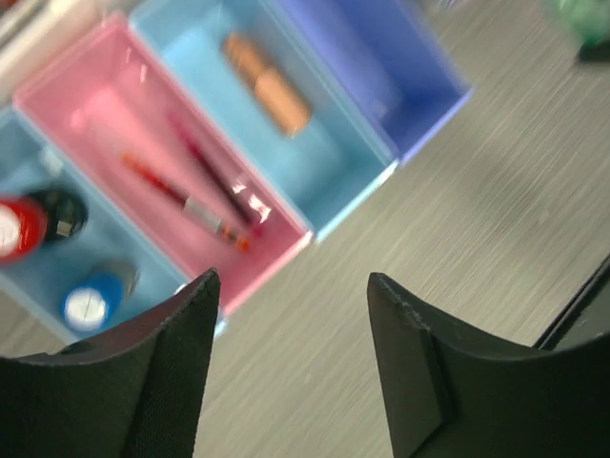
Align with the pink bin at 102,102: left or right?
Left
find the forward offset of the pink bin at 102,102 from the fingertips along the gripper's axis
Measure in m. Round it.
0.16 m
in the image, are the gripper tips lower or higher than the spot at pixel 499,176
Lower
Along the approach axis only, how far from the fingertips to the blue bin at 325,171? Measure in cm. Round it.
16 cm
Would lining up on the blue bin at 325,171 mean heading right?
Yes
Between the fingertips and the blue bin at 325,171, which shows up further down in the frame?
The fingertips
